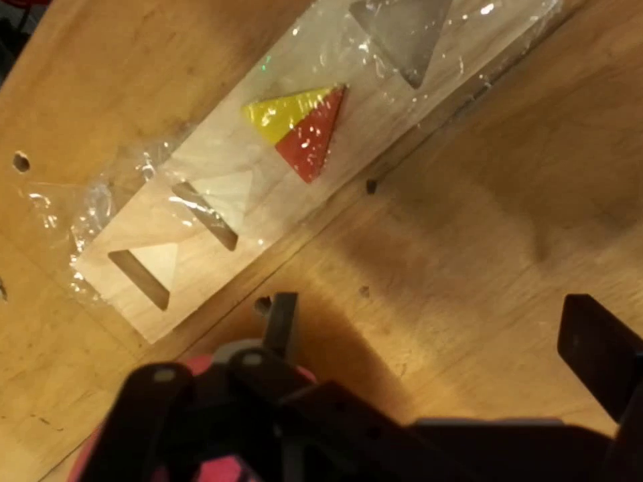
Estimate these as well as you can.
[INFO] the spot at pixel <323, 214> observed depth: 20.6 cm
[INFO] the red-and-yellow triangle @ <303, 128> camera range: 16.5 cm
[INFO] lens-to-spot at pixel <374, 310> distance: 21.6 cm
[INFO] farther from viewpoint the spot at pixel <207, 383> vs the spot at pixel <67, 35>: the spot at pixel <67, 35>
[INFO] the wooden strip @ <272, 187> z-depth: 19.0 cm
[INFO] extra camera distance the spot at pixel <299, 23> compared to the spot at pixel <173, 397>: 6.7 cm
